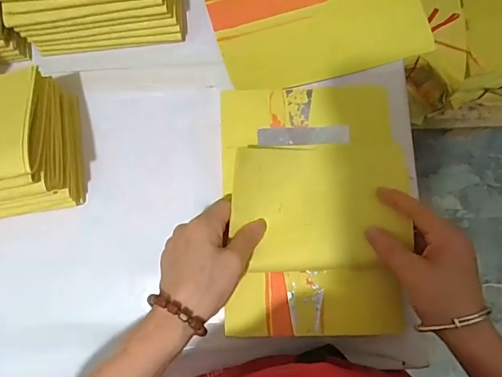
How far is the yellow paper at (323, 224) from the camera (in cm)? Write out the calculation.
Opposite edges: (317, 87), (317, 335)
Real size ≈ 22.0 cm
Size in the image = 335 - 87 = 248 px
Focal length ≈ 430 px
Depth = focal length * real size / size in the image = 430 * 22.0 / 248 = 38.1 cm
